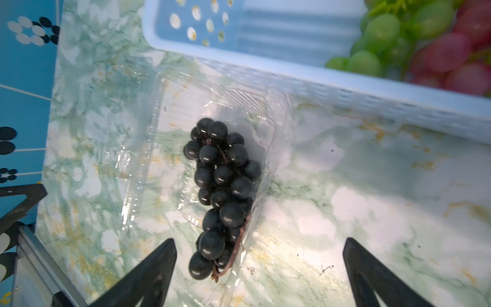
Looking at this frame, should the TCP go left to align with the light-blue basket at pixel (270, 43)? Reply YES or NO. NO
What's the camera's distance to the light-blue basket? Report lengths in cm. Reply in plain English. Roughly 16.7 centimetres from the viewpoint.
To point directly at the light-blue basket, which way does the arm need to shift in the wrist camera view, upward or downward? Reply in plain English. Shift up, then it points at the light-blue basket.
